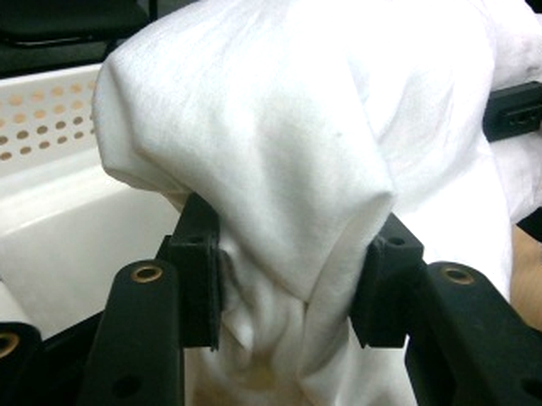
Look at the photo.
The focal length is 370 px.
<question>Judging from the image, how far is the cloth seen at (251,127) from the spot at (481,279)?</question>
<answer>about 0.055 m</answer>
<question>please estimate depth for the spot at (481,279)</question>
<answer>about 0.072 m</answer>
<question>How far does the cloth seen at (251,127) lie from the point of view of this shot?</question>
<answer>about 0.080 m</answer>
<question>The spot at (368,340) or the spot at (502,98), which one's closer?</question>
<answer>the spot at (368,340)</answer>
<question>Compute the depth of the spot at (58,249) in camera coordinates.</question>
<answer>about 0.259 m</answer>
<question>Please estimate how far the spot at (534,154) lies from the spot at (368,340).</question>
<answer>about 0.176 m</answer>
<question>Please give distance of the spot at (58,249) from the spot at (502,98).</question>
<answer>about 0.289 m</answer>
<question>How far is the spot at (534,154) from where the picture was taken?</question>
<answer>about 0.201 m</answer>
